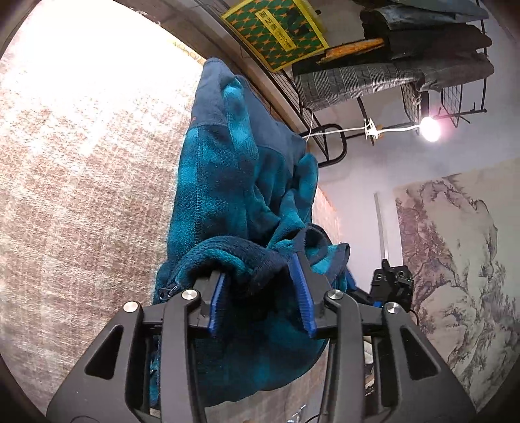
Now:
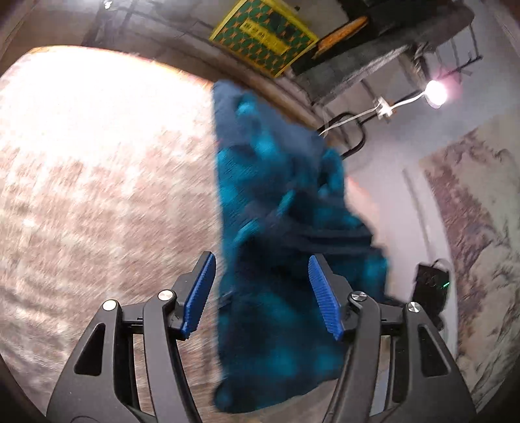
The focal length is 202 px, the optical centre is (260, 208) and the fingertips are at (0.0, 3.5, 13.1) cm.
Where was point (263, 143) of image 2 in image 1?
[241, 130]
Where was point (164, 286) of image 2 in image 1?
[103, 262]
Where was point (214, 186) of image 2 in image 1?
[178, 163]
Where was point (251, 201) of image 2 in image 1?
[212, 188]
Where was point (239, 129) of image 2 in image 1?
[220, 109]
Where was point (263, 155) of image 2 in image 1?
[238, 142]
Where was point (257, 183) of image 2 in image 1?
[223, 170]
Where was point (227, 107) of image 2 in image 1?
[214, 85]
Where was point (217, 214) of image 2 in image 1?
[175, 194]
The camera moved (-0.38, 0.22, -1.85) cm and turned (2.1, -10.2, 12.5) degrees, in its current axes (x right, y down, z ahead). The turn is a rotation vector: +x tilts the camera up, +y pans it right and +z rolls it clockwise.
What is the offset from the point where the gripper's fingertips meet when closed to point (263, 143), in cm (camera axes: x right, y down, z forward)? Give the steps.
In image 1: (241, 130)
Lens distortion: small
Corrected for the turn = (241, 130) rotated by (-2.1, 10.2, -12.5) degrees = (261, 141)
Disparity in x = 261 - 263 = -2 px, too small to triangulate
Depth by eye ~ 23.3 cm
Right of the camera ~ 0.4 cm
Down from the camera ~ -7.7 cm
Offset = (right, down, depth) - fingertips = (0.4, -7.7, 23.3) - (0.0, 3.5, 13.1) = (0.4, -11.2, 10.2) cm
Would the fingertips close on that exact spot? no
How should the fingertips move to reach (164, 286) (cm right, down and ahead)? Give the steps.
In image 1: (103, 262)
Lens distortion: too large to triangulate
Depth by eye ~ 15.8 cm
Right of the camera ~ -8.7 cm
Down from the camera ~ 7.1 cm
Offset = (right, down, depth) - fingertips = (-8.7, 7.1, 15.8) - (0.0, 3.5, 13.1) = (-8.7, 3.6, 2.7) cm
Would the fingertips close on that exact spot? no
